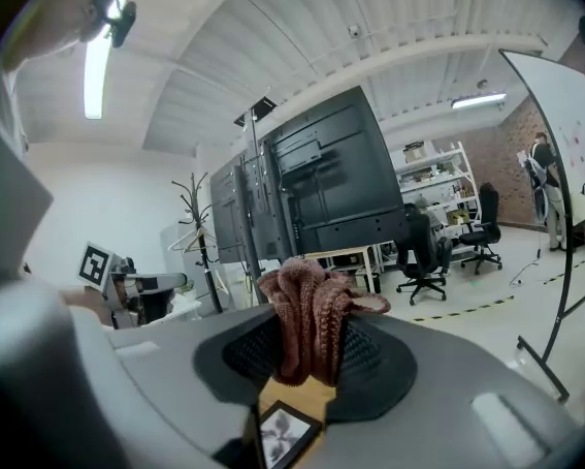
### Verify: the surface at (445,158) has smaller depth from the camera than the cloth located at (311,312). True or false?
false

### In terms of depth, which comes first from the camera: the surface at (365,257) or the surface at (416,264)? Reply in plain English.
Going with the surface at (416,264).

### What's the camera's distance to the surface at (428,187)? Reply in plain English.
That's 2.35m.

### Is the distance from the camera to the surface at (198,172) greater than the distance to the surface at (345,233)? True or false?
true

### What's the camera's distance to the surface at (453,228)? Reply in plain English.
The depth is 1.85m.

